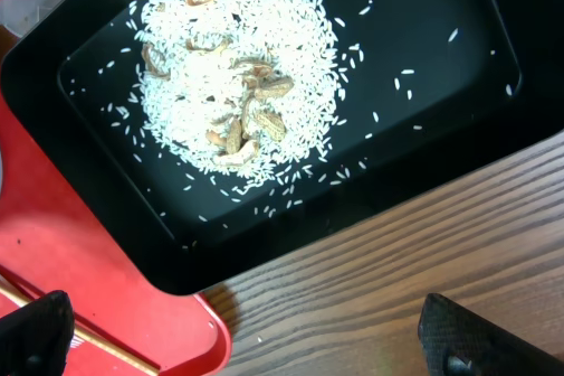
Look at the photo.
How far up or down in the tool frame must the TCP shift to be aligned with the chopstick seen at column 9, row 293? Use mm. The TCP, moving up or down in the gripper's frame to center on the chopstick seen at column 9, row 293, needs to go 158 millimetres down.
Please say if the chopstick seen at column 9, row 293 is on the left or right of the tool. In the photo, the chopstick seen at column 9, row 293 is found to the left of the gripper.
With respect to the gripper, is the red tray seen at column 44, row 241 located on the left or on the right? With respect to the fingers, the red tray seen at column 44, row 241 is located on the left.
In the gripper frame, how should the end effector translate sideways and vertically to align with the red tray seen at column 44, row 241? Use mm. The sideways and vertical offset from the gripper's axis to the red tray seen at column 44, row 241 is 171 millimetres left and 104 millimetres down.
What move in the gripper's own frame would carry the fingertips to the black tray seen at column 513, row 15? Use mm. The TCP reaches the black tray seen at column 513, row 15 after a tool-frame translation of 138 millimetres right, 70 millimetres up and 133 millimetres forward.
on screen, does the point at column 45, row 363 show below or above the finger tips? The point at column 45, row 363 appears below the finger tips in the image.
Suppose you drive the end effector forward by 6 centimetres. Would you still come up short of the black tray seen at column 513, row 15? Yep
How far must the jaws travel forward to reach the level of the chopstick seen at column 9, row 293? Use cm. The approach depth from the fingertips to the chopstick seen at column 9, row 293 is about 17.7 centimetres.
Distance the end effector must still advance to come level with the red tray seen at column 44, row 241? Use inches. The gripper's remaining advance to be level with the red tray seen at column 44, row 241 is 7.1 inches.
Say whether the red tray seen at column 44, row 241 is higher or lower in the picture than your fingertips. In the picture, the red tray seen at column 44, row 241 appears higher than the fingertips.
